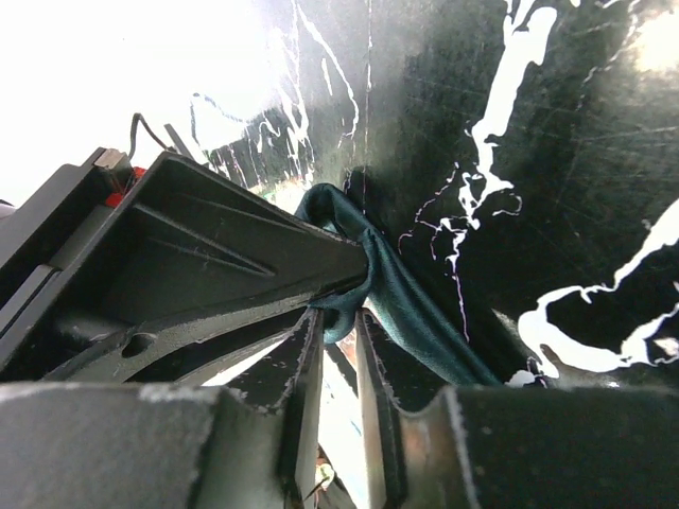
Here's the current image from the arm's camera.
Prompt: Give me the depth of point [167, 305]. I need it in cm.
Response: 12.0 cm

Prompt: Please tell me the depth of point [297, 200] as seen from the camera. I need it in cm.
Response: 21.8 cm

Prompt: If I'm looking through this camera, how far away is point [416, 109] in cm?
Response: 10.0 cm

